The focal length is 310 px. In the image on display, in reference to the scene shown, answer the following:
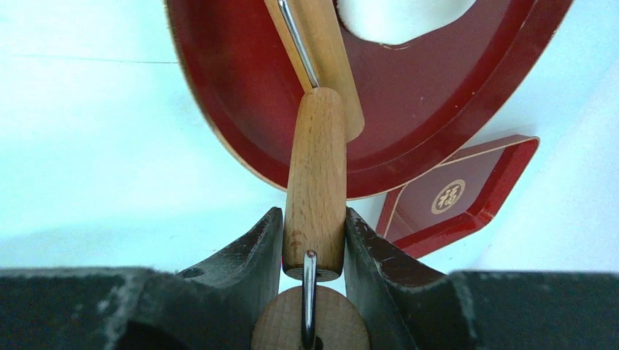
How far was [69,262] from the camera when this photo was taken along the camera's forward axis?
0.652ft

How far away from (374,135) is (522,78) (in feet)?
0.469

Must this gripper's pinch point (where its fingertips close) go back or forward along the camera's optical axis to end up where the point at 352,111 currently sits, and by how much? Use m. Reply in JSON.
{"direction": "forward", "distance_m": 0.031}

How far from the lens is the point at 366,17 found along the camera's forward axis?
18.7 cm

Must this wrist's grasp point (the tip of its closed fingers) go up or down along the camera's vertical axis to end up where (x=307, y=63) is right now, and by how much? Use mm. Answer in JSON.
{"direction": "up", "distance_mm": 74}

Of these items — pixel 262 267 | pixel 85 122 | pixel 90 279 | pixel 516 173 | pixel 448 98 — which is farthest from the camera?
pixel 516 173

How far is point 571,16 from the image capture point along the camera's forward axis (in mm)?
304

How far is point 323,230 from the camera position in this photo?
0.378 ft

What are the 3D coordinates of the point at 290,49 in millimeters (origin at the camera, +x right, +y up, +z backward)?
(-11, 64, -156)

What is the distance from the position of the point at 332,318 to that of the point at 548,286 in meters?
0.043

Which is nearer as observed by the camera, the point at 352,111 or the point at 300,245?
the point at 300,245

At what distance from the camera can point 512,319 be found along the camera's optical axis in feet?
0.102

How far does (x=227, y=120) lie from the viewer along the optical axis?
7.16 inches

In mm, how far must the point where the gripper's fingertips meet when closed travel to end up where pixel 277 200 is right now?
111

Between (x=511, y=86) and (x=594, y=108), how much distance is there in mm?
278

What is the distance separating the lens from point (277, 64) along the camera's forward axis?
18.5 cm

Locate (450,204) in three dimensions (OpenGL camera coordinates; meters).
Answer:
(0.183, -0.037, -0.416)

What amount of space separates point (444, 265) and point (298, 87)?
19.05 inches

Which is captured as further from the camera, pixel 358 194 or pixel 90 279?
pixel 358 194

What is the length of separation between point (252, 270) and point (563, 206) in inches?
23.25

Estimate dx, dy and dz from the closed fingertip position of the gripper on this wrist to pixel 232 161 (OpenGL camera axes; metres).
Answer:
(-0.054, 0.027, -0.064)

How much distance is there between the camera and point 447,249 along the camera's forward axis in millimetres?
517

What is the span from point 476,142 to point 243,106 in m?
0.284

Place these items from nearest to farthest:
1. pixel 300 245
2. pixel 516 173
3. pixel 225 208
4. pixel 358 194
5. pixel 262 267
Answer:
1. pixel 262 267
2. pixel 300 245
3. pixel 225 208
4. pixel 358 194
5. pixel 516 173

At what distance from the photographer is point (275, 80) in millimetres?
191

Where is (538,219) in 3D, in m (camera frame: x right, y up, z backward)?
(0.387, -0.074, -0.531)

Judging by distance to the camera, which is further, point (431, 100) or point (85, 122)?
point (431, 100)
